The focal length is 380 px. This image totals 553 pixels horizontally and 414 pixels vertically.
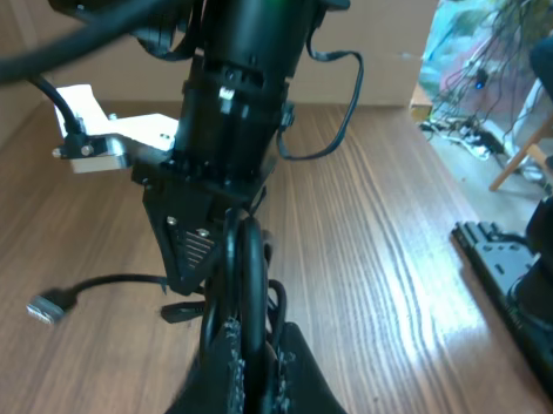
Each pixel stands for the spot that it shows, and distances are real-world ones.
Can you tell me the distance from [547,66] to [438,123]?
0.966 meters

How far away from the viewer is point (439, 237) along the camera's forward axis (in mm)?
548

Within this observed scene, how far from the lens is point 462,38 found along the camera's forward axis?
221.5 centimetres

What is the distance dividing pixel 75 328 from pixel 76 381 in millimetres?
61

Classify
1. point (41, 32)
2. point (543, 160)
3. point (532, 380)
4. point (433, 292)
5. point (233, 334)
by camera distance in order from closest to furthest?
1. point (233, 334)
2. point (532, 380)
3. point (433, 292)
4. point (41, 32)
5. point (543, 160)

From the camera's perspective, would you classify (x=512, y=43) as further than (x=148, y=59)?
Yes

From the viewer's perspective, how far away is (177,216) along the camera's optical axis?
0.714ft

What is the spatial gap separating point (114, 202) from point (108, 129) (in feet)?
1.238

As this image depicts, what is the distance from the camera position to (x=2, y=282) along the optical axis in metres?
0.446

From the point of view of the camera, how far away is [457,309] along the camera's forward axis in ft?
1.505

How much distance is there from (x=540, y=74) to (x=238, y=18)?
5.826 feet

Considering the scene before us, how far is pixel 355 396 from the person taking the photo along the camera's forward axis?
37.4 centimetres

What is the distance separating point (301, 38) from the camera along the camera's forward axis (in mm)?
194

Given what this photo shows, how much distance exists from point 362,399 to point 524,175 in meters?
2.129

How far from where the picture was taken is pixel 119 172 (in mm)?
618

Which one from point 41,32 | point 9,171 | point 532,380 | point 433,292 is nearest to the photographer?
point 532,380

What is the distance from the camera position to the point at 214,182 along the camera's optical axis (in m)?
0.199

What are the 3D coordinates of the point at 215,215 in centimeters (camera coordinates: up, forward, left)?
(-0.4, 20.5, 3.3)

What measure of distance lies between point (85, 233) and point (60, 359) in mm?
183

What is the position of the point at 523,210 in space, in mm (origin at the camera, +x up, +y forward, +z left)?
(-17, 1873, -1189)

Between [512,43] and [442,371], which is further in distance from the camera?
[512,43]

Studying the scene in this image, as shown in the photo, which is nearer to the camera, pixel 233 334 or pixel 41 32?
pixel 233 334

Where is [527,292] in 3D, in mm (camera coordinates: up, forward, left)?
(-92, 415, -269)
